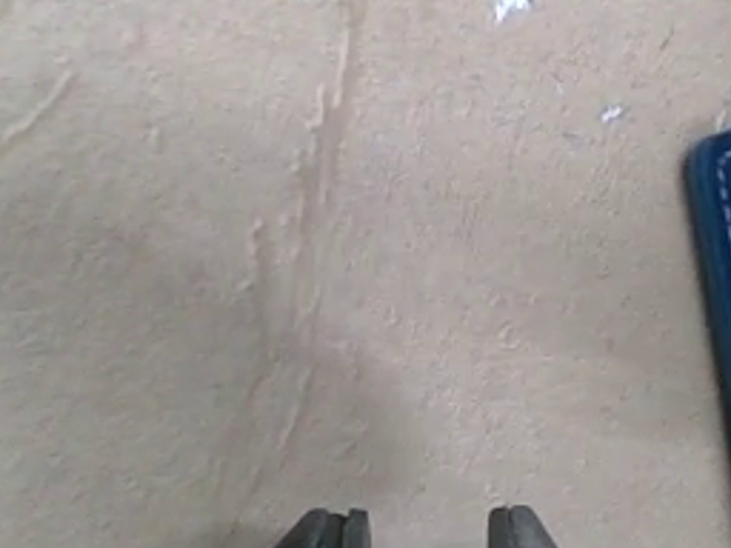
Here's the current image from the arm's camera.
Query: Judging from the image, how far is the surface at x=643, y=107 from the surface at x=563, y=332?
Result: 1.4 inches
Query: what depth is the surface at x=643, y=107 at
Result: 6.9 inches
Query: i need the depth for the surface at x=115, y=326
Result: 5.7 inches
